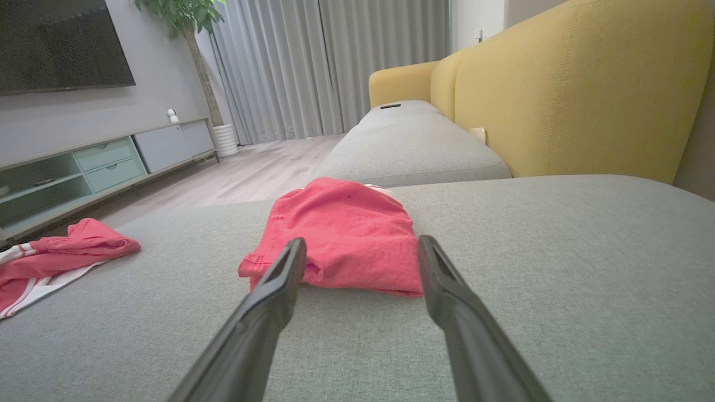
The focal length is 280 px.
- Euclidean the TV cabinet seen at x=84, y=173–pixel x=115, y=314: 2.20 m
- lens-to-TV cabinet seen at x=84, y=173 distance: 1.77 m
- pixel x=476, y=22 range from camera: 2.12 m
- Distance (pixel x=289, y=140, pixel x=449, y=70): 2.77 m
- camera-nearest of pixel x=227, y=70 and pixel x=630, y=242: pixel x=630, y=242
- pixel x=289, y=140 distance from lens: 3.95 m
